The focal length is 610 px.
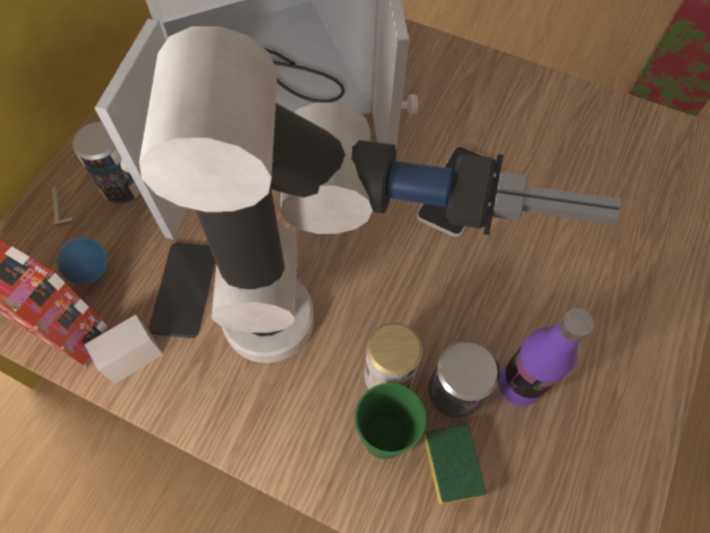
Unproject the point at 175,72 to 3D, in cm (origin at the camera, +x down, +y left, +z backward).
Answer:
(-14.3, 13.2, -45.2)

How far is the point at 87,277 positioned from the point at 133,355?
0.144 m

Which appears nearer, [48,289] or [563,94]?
[48,289]

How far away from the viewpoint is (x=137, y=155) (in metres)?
0.754

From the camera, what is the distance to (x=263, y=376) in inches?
32.79

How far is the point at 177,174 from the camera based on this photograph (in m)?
0.459

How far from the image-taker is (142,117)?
0.742 metres

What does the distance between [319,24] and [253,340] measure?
620 mm

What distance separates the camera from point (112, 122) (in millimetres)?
682

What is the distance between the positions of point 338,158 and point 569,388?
0.462 metres

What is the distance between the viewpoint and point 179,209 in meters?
0.915

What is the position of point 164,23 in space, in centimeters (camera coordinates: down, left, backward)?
(-42.0, 32.9, -106.2)

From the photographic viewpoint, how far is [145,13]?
4.526 ft

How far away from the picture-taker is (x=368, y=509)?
2.490 feet

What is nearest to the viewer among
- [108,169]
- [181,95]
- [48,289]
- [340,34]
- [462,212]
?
[181,95]

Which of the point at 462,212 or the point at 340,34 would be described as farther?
the point at 340,34

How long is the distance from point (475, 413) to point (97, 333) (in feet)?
1.698

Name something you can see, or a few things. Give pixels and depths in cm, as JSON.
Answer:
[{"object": "ball", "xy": [81, 260], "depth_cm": 83.9}, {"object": "can", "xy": [104, 163], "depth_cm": 85.8}, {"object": "cup", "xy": [389, 420], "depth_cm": 80.4}]
